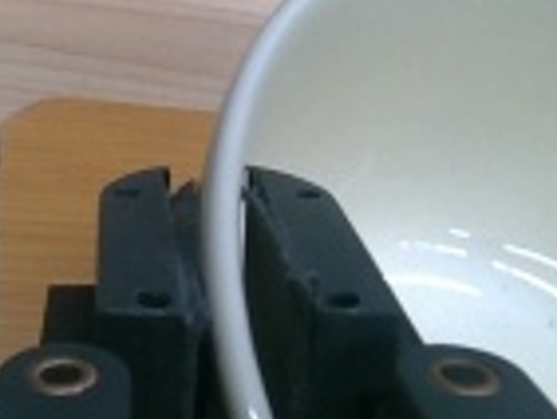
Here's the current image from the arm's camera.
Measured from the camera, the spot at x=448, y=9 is 12.4 centimeters away.
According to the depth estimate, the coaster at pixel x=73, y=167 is 15.6 centimeters from the camera.
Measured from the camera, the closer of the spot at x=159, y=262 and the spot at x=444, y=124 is the spot at x=159, y=262.
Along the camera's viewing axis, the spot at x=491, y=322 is 15.4 centimeters out.
